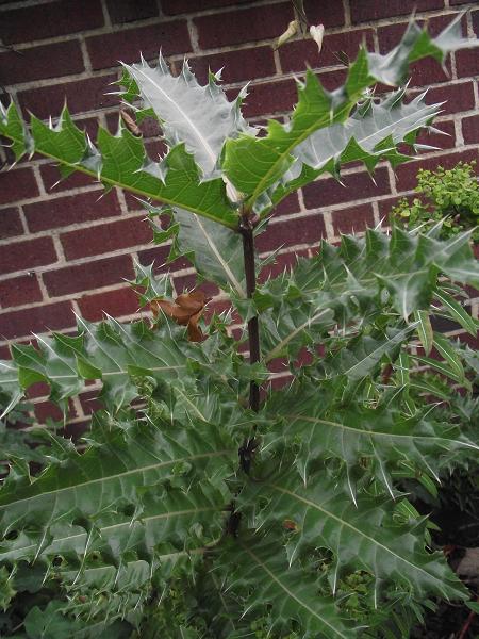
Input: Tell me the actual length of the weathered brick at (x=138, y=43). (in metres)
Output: Approx. 0.21m.
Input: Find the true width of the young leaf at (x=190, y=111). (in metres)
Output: Approx. 0.11m.
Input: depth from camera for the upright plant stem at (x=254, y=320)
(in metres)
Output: Approx. 1.29m.
